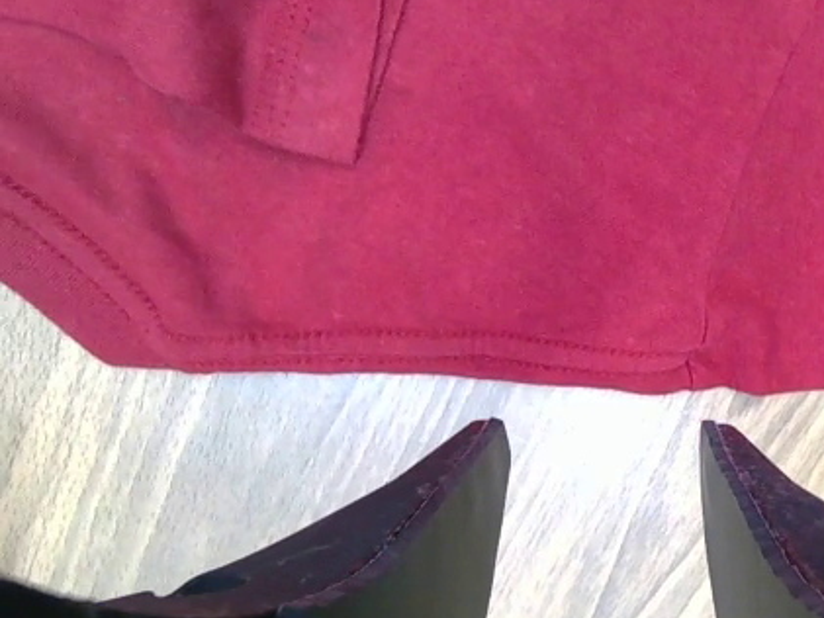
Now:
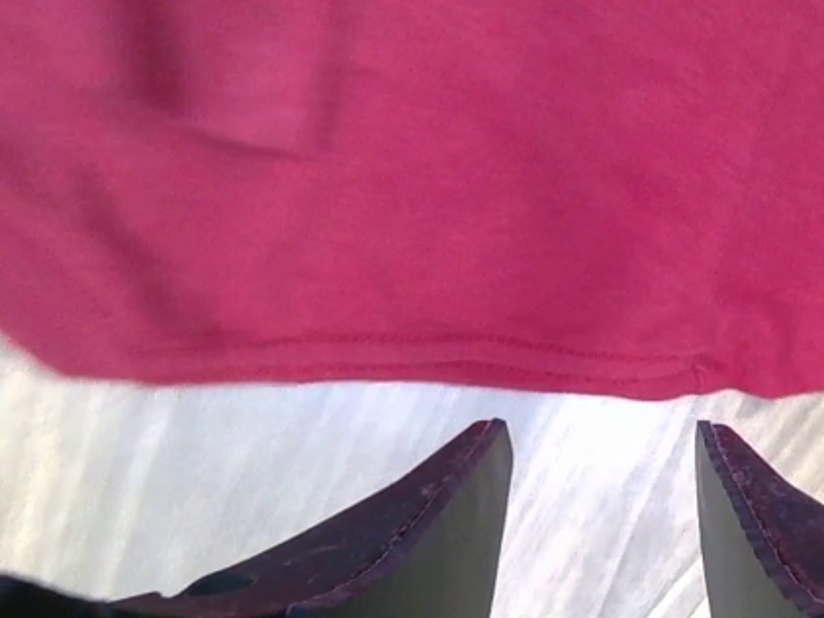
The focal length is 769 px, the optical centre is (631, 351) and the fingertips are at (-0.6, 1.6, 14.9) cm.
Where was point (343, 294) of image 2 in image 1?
[371, 291]
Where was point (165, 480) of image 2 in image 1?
[193, 467]
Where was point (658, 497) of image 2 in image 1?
[654, 490]
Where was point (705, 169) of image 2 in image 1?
[700, 183]
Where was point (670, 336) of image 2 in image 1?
[668, 334]
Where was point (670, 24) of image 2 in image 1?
[670, 56]
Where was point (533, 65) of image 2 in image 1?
[549, 89]
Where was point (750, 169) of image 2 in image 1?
[740, 184]
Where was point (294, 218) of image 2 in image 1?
[331, 220]
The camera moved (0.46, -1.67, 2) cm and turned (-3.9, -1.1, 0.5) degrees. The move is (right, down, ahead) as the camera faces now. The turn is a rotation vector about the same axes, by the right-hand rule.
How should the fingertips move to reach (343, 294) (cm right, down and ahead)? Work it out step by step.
Same point in image 1: (371, 291)
Lens distortion: small
Corrected for the turn = (371, 291) rotated by (3.9, 1.1, -0.5) degrees = (385, 241)
Shift in y = 241 - 294 = -53 px
Pixels from centre = 241 - 351 = -110 px
Depth = (focal length * move down - pixels from centre * move ahead) / shift = (769 * (-1.67) - (-110) * 2) / (-53) = (-1284.23 - (-220)) / (-53) = -1064.23 / (-53) = 20.1 cm
Right of the camera = (x - centre x) * depth / focal length = (343 - 631) * 20.1 / 769 = -7.5 cm
Down from the camera = (y - centre y) * depth / focal length = (294 - 351) * 20.1 / 769 = -1.5 cm
Offset = (right, down, depth) - fingertips = (-7.5, -1.5, 20.1) - (-0.6, 1.6, 14.9) = (-6.9, -3.1, 5.2) cm
Would closing now pinch that exact spot? no
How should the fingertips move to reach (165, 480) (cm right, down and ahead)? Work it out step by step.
Same point in image 1: (193, 467)
Lens distortion: small
Corrected for the turn = (193, 467) rotated by (3.9, 1.1, -0.5) degrees = (217, 417)
Shift in y = 417 - 480 = -63 px
Pixels from centre = 417 - 351 = 66 px
Depth = (focal length * move down - pixels from centre * move ahead) / shift = (769 * (-1.67) - 66 * 2) / (-63) = (-1284.23 - 132) / (-63) = -1416.23 / (-63) = 22.5 cm
Right of the camera ~ -13.9 cm
Down from the camera ~ 3.8 cm
Offset = (right, down, depth) - fingertips = (-13.9, 3.8, 22.5) - (-0.6, 1.6, 14.9) = (-13.3, 2.2, 7.6) cm
Would closing now pinch that exact spot? no
